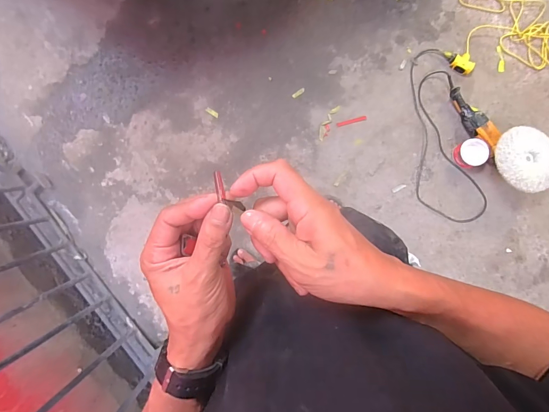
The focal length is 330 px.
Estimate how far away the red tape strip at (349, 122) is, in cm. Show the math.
Endpoints: (336, 125), (366, 117)
True size ≈ 13.1 cm
Size in pixels = √((366 − 336)² + (125 − 117)²) = 31 px
Depth = focal length × true size ÷ size in pixels = 330 × 13.1 ÷ 31 = 139.5 cm
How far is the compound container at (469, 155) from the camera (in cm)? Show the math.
Endpoints: (452, 154), (490, 154)
True size ≈ 14.9 cm
Size in pixels = 490 − 452 = 38 px
Depth = focal length × true size ÷ size in pixels = 330 × 14.9 ÷ 38 = 129.4 cm
